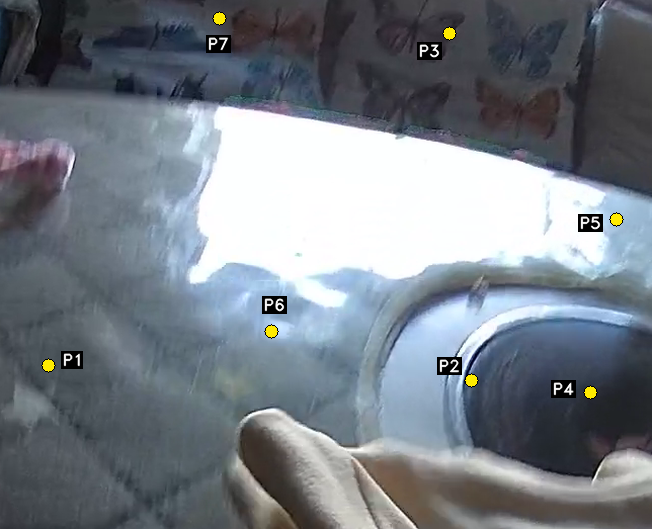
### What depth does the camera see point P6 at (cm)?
around 32.9 cm

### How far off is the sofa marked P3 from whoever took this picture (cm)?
around 174.0 cm

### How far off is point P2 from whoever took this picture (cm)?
around 32.8 cm

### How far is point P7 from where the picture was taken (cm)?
around 168.0 cm

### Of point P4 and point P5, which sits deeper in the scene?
point P5

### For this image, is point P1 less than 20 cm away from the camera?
no

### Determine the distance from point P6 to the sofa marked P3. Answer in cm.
around 156.1 cm

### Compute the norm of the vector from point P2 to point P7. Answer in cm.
around 152.3 cm

